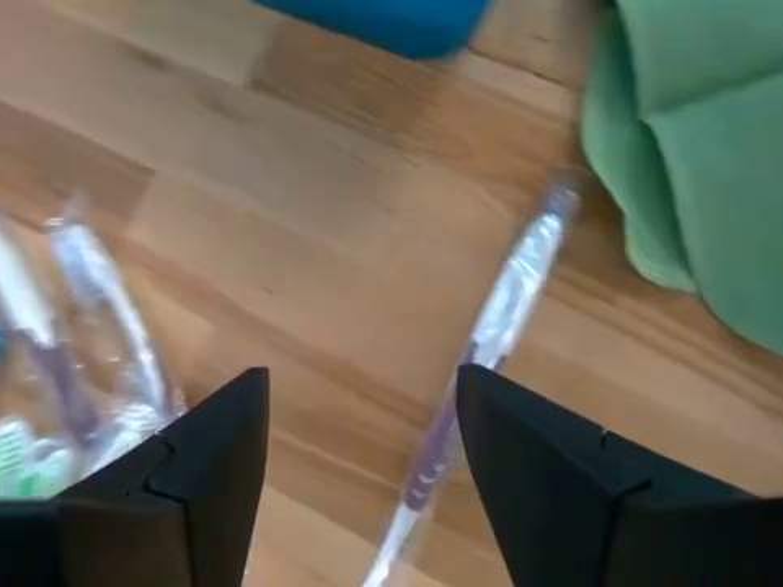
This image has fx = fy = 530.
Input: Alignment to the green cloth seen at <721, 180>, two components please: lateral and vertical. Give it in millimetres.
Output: 107 mm right; 33 mm up
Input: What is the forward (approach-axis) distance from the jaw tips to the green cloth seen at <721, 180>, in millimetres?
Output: Roughly 61 mm
